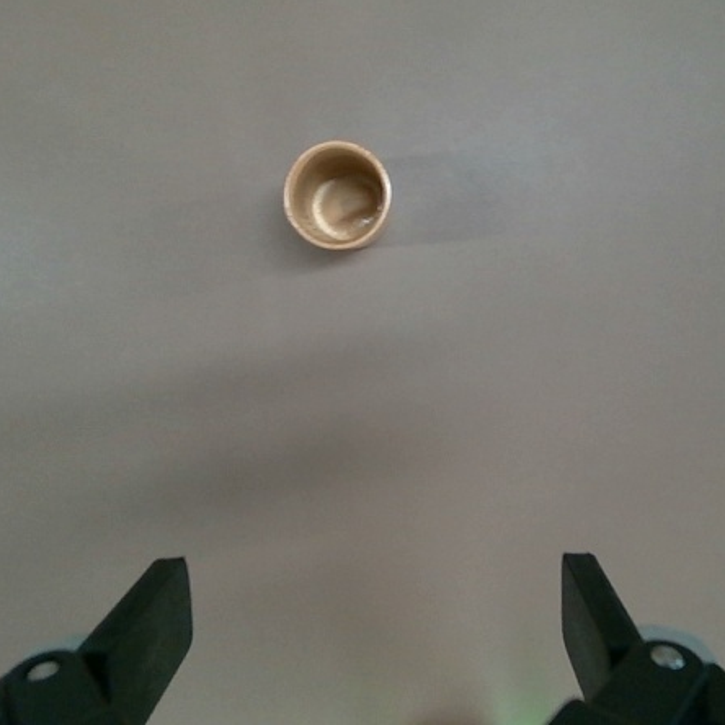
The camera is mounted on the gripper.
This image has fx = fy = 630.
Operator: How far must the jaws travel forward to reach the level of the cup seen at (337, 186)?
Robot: Approx. 417 mm
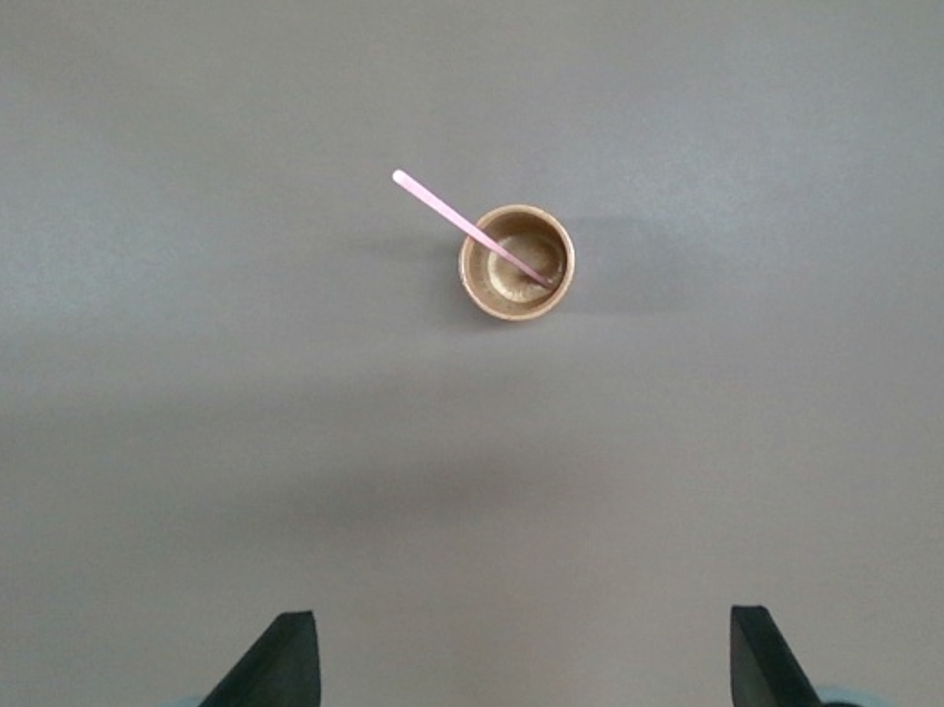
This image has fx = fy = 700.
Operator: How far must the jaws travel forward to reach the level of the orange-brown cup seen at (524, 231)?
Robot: Approx. 403 mm
